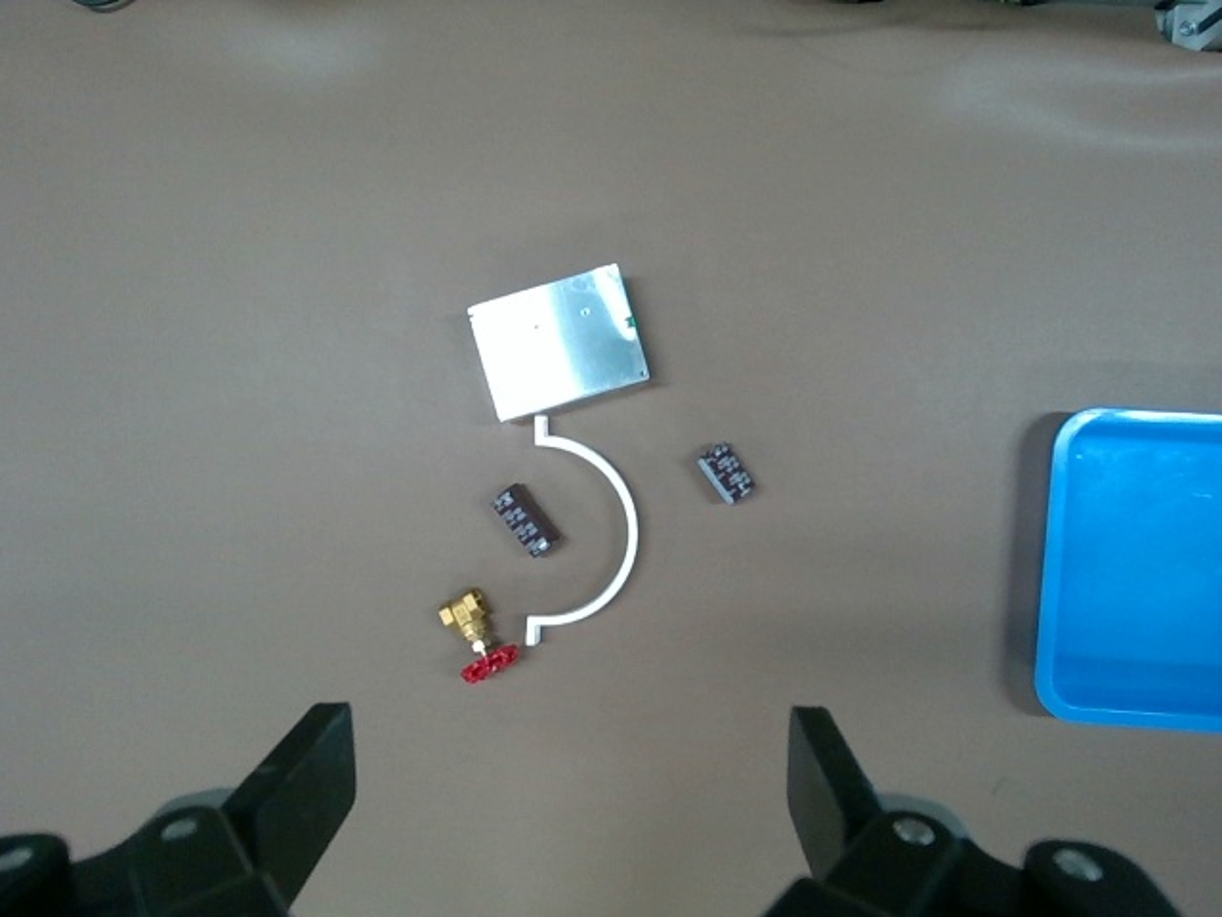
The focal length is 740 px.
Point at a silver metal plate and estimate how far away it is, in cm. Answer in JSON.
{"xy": [558, 342], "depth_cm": 61.1}
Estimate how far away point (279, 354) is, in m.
0.659
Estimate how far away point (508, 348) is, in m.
0.612
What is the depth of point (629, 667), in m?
0.656
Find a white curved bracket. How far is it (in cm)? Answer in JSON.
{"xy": [545, 440], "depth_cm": 63.2}
